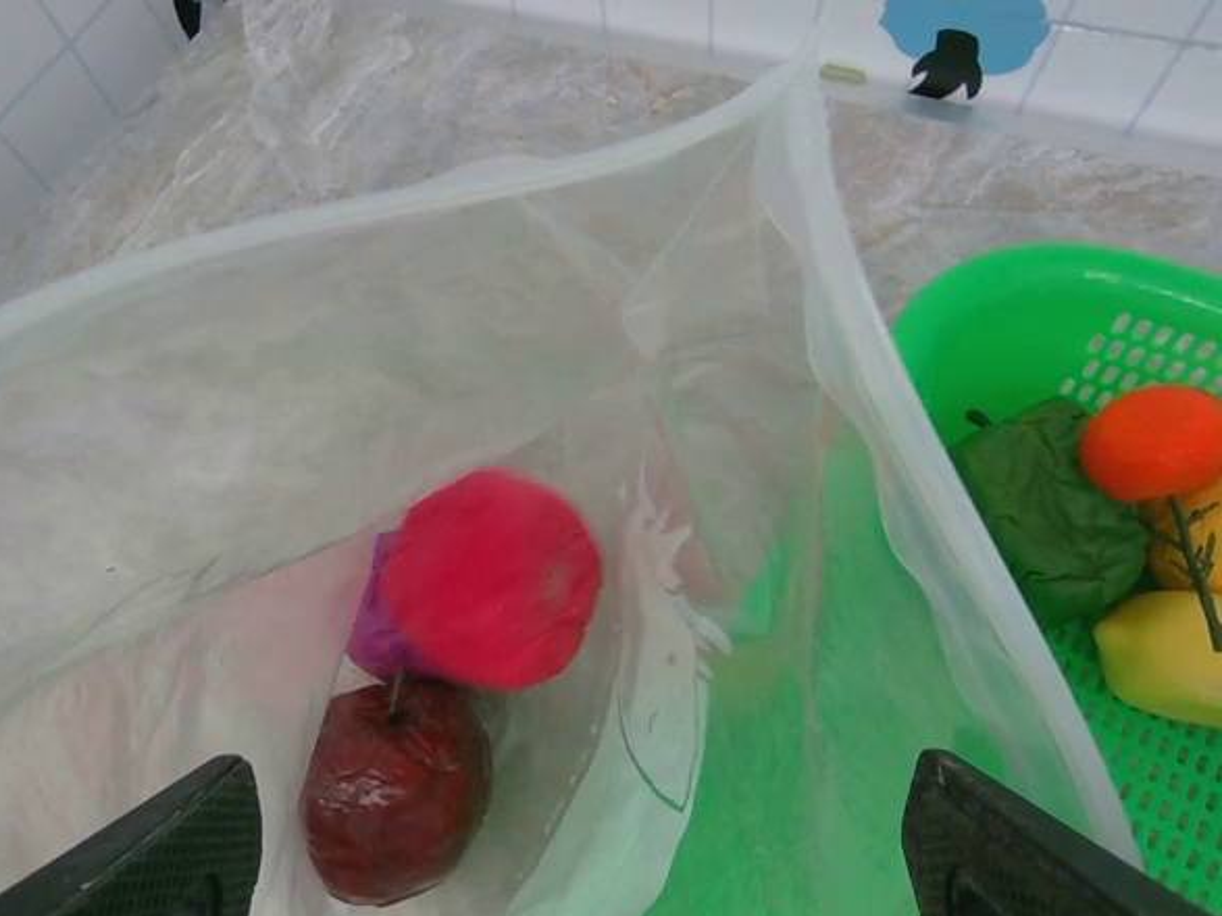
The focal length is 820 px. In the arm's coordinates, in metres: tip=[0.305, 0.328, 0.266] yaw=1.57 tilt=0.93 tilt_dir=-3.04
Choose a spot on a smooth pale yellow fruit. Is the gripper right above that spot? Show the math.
Smooth pale yellow fruit: at (1160, 660)
Where the gripper would land: (672, 876)
Gap right in the picture ≈ 0.178 m
Gap up in the picture ≈ 0.066 m
Picture right, in the arm's axes = (cos(yaw), sin(yaw)) = (cos(1.57), sin(1.57)) = (0.001, 1.000)
Picture up, in the arm's axes = (-sin(yaw), cos(yaw)) = (-1.000, 0.001)
Move = gap right × picture right + gap up × picture up = 0.178 × (0.001, 1.000) + 0.066 × (-1.000, 0.001) = (-0.066, 0.178) m
New position = tip + move = (0.305, 0.328) + (-0.066, 0.178) = (0.239, 0.506) m
Length of the move = √((-0.066)² + 0.178²) = 0.190 m
Lined up (within 0.02 m)? 0.190 ≥ 0.02, so no
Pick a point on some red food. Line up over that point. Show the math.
Red food: at (396, 796)
Where the gripper would land: (672, 876)
Gap right in the picture ≈ -0.089 m
Gap up in the picture ≈ 0.023 m
Picture right, in the arm's axes = (cos(yaw), sin(yaw)) = (cos(1.57), sin(1.57)) = (0.001, 1.000)
Picture up, in the arm's axes = (-sin(yaw), cos(yaw)) = (-1.000, 0.001)
Move = gap right × picture right + gap up × picture up = -0.089 × (0.001, 1.000) + 0.023 × (-1.000, 0.001) = (-0.023, -0.089) m
New position = tip + move = (0.305, 0.328) + (-0.023, -0.089) = (0.282, 0.239) m
Length of the move = √((-0.023)² + (-0.089)²) = 0.092 m
Lined up already (within 0.02 m)? 0.092 ≥ 0.02, so no
